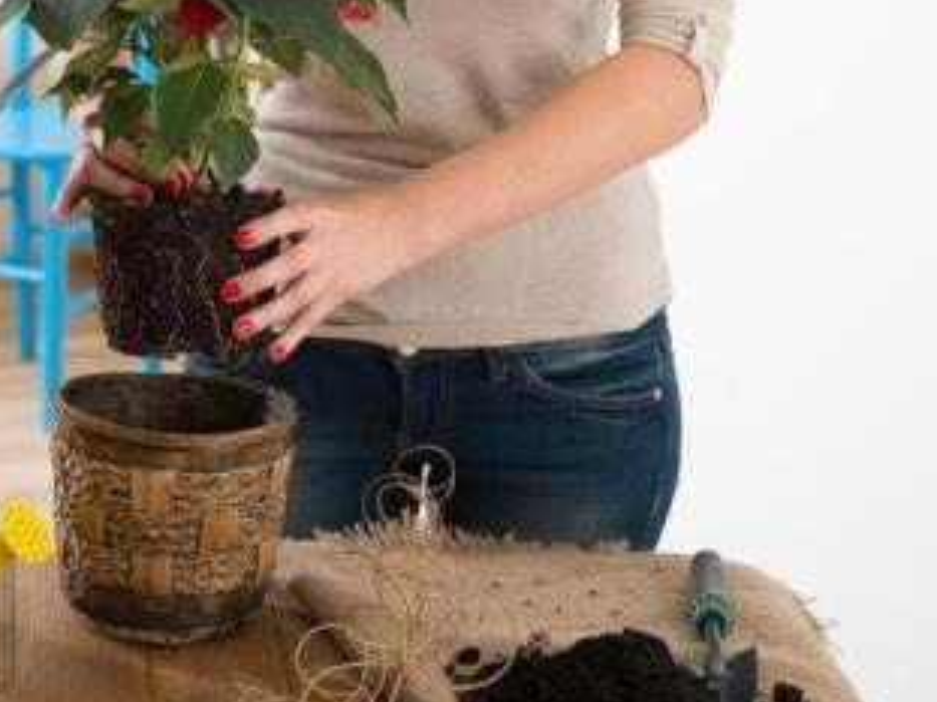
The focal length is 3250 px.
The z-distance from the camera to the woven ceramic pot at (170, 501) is 221 cm.
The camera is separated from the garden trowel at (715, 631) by 226 cm.
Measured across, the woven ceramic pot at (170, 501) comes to 18 cm.
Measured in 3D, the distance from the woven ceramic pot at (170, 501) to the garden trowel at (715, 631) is 39 cm.
